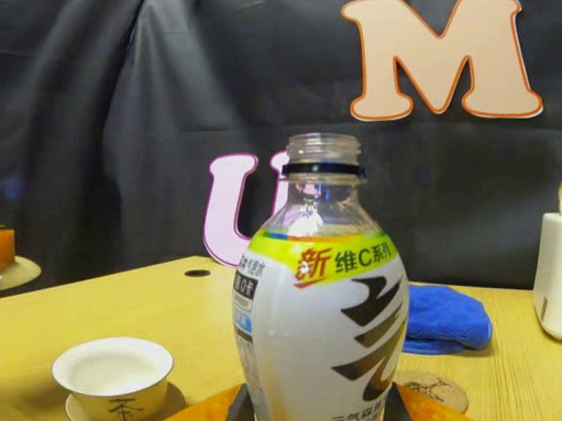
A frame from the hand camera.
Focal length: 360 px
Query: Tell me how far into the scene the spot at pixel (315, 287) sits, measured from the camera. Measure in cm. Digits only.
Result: 9.4
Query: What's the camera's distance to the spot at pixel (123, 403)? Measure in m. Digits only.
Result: 0.164
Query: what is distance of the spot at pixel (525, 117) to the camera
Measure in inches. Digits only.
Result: 19.4
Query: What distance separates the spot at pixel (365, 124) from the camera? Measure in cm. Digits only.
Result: 68.2
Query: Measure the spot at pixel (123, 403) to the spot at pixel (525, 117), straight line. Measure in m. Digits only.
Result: 0.692
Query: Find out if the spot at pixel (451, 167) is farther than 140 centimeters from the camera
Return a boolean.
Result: false
